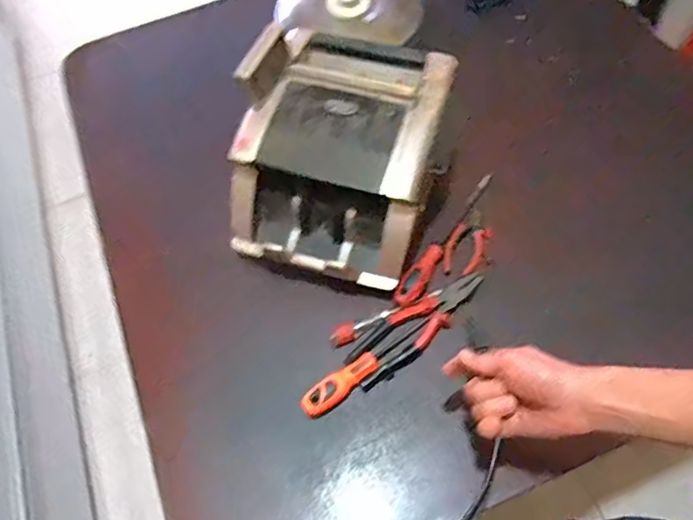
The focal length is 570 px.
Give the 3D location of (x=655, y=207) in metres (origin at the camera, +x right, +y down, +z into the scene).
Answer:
(0.530, -0.089, 0.980)

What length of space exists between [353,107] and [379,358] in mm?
313

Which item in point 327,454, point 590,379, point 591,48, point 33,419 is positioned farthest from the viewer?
point 33,419

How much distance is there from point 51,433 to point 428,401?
999 millimetres

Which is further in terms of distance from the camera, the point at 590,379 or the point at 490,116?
the point at 490,116

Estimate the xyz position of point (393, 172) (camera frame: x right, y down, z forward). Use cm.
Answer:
(5.6, -10.5, 68.2)

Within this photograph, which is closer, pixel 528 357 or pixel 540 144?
pixel 528 357

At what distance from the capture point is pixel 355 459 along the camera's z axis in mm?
686

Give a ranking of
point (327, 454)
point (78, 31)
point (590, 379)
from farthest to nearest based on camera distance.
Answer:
point (78, 31)
point (327, 454)
point (590, 379)

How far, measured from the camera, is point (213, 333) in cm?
72.9

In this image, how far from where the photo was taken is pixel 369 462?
2.243 ft

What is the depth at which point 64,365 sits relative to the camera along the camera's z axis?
56.22 inches

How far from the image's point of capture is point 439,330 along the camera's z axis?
73.6cm

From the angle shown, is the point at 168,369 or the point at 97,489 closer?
the point at 168,369

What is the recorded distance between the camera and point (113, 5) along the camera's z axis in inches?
95.19

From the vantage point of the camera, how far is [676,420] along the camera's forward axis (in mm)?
460

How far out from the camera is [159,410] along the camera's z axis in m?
0.70

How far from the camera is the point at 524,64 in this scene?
3.331 ft

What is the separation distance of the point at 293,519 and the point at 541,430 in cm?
30.9

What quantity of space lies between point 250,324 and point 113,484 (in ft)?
2.87

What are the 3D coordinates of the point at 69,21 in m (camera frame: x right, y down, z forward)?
(-1.126, -0.970, 2.327)

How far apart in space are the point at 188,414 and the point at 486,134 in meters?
0.77

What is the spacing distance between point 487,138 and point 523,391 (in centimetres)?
70.5
